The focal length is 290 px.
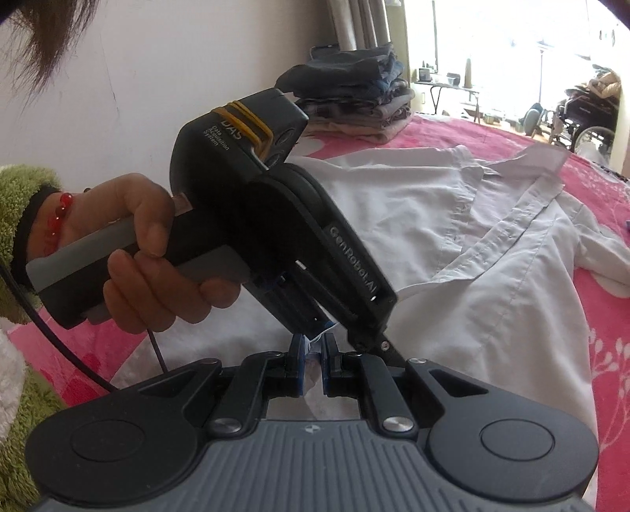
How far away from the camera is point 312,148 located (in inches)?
21.76

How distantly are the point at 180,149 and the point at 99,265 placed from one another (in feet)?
0.247

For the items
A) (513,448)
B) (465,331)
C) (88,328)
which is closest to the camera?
(513,448)

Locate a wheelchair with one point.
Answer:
[579,114]

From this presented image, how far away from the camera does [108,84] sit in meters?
0.706

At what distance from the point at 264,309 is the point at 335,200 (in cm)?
18.6

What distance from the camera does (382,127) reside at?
0.553m

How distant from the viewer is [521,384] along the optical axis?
15.7 centimetres

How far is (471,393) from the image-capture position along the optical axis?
0.222 feet

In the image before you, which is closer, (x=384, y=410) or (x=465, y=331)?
(x=384, y=410)

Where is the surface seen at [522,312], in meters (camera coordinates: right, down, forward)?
(0.168, 0.033, 0.190)

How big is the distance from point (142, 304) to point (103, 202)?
6.4 cm

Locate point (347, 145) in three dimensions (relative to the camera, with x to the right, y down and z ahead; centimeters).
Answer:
(6.9, -25.0, 54.9)

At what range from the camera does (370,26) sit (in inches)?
46.48

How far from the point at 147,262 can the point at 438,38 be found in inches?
108.11

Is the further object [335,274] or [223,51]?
[223,51]

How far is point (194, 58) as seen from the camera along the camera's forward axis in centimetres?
92.9

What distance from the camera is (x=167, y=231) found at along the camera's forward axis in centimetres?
13.2
